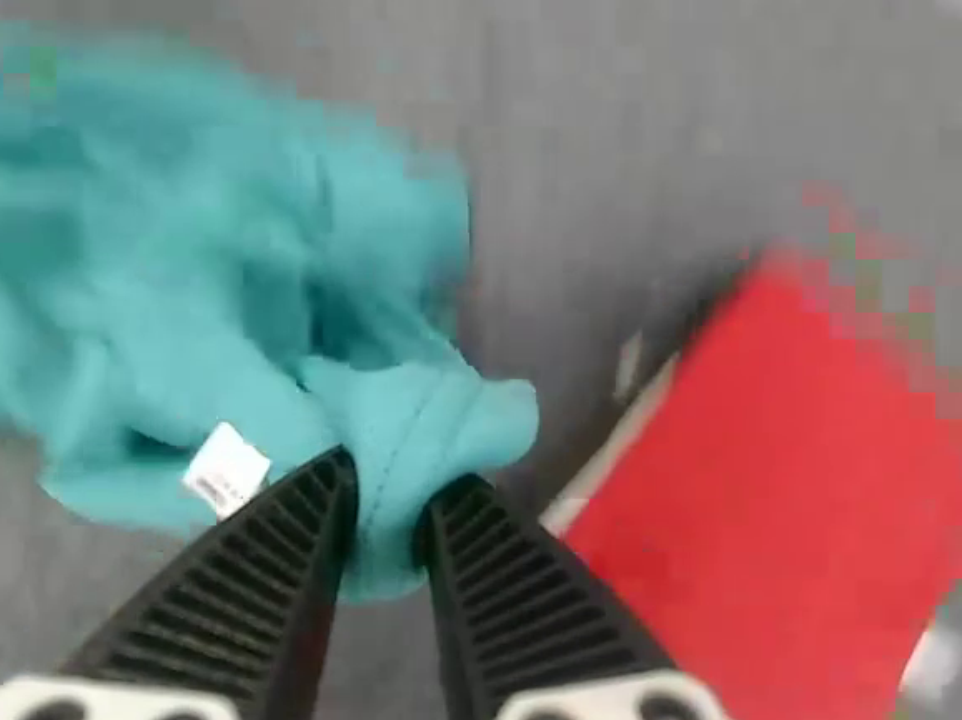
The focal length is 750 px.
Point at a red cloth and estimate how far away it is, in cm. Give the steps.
Location: (774, 526)
Edge pixels: (659, 414), (924, 626)
Apparent span = √((924 - 659)² + (626 - 414)²) = 339 px
Physical span ≈ 11.8 cm
Depth = focal length × physical span / apparent span = 750 × 11.8 / 339 = 26.1 cm
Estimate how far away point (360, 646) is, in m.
0.28
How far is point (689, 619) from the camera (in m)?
0.25
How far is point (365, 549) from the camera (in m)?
0.13
